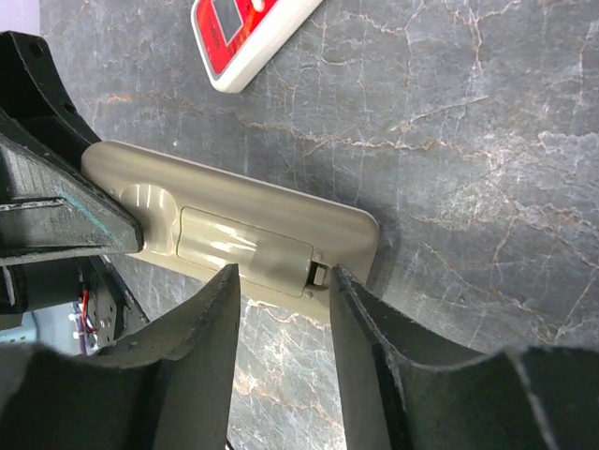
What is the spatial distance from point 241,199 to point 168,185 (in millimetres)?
31

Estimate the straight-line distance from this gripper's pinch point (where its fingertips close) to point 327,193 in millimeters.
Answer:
48

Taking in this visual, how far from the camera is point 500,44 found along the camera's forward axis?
0.124 metres

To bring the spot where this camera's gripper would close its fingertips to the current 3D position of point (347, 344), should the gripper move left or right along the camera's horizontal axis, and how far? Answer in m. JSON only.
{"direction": "right", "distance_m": 0.018}

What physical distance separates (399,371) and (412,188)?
0.104m

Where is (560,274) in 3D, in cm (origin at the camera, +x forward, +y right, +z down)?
(12.0, 7.6, 1.4)

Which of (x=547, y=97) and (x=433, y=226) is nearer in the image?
(x=547, y=97)

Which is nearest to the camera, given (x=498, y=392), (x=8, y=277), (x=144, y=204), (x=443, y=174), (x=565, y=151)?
(x=498, y=392)

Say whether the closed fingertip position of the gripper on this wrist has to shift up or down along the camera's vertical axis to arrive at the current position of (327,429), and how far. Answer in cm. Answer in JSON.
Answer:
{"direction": "down", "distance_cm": 8.4}

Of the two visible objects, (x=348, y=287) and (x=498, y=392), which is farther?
(x=348, y=287)

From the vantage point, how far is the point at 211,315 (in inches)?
3.69

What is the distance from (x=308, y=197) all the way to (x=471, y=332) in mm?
76

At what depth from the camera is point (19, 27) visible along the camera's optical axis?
1.785 ft

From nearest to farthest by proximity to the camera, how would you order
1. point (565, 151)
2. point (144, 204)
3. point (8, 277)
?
point (565, 151) < point (144, 204) < point (8, 277)

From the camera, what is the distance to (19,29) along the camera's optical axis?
545 mm

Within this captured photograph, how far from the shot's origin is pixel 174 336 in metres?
0.082

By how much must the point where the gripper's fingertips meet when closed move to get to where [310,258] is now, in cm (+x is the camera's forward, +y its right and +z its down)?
(0.3, 0.9, -0.5)

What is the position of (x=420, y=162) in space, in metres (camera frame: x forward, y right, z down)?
(0.147, 0.044, -0.022)

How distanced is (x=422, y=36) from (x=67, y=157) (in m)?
0.159

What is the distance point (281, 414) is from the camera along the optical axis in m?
0.224

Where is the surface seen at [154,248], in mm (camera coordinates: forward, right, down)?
(168, -61, 10)

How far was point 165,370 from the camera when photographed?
57mm

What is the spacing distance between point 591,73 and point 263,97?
0.137 metres

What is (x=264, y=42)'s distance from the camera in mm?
180

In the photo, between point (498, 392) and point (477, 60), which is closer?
point (498, 392)

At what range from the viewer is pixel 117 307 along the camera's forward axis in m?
0.372

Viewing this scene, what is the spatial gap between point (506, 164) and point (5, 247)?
202 millimetres
